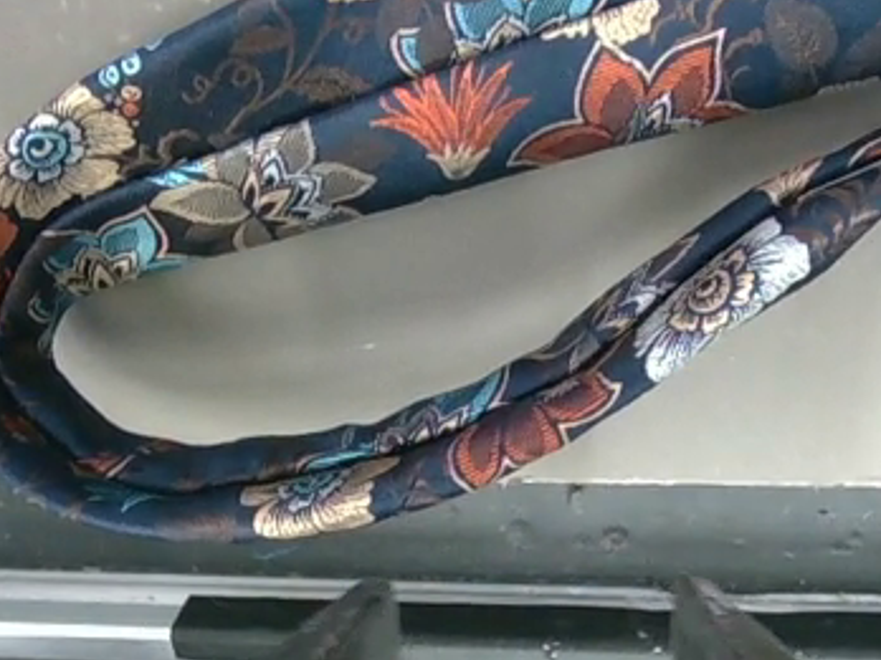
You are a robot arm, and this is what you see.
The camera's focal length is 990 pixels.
how far is the long navy floral-print necktie off the gripper centerline, left or right, in cm? Return JSON. Positive means right.
=> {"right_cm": 0.5}
In gripper-forward terms, how far away is the long navy floral-print necktie from the tips, in cm? Return JSON.
=> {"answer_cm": 5.3}
